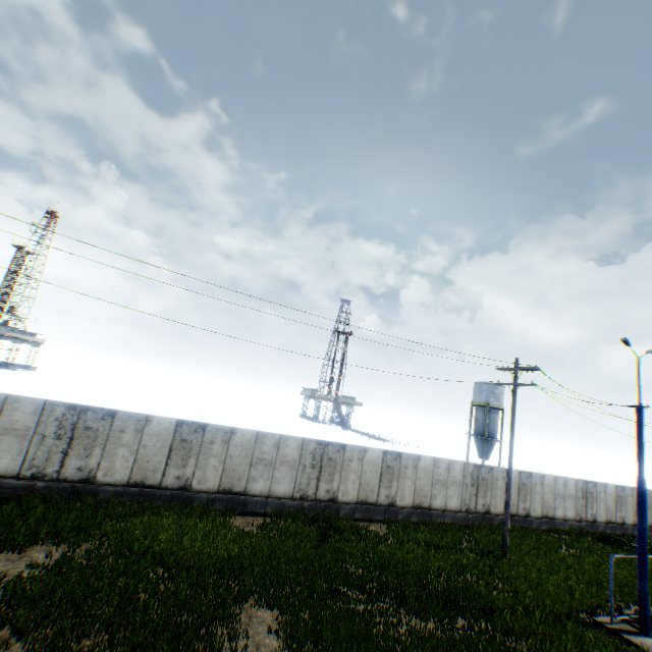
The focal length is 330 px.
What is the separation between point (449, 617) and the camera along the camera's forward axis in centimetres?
991

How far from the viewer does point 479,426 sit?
46.3 metres

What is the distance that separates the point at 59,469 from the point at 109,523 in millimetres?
3067

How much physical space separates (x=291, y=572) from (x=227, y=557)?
217 cm

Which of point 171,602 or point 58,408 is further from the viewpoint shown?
point 58,408

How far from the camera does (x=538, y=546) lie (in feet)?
60.9

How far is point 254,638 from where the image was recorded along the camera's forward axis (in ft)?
25.9

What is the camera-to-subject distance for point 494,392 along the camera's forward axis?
46.2 m

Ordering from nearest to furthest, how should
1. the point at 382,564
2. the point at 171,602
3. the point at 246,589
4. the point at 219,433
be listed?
the point at 171,602
the point at 246,589
the point at 382,564
the point at 219,433

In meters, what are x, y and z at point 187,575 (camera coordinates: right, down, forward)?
(-4.02, 7.25, 9.49)

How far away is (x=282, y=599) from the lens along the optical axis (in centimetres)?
916

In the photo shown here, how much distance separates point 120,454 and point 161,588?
641 centimetres

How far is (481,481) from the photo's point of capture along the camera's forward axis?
68.6 feet

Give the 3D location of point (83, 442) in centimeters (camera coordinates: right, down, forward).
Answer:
(-985, 473, 1322)

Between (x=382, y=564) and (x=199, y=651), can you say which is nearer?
(x=199, y=651)

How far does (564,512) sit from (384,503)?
15446 mm

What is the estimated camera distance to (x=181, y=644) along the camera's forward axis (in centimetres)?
724

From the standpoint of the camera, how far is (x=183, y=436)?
1466cm

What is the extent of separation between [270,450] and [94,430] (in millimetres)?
7525

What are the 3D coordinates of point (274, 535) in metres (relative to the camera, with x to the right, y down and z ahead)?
(-2.04, 8.29, 12.91)

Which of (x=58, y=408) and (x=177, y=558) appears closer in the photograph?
(x=177, y=558)

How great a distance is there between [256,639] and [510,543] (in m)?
15.7

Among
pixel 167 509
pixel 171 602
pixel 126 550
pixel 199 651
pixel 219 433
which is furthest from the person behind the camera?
pixel 219 433
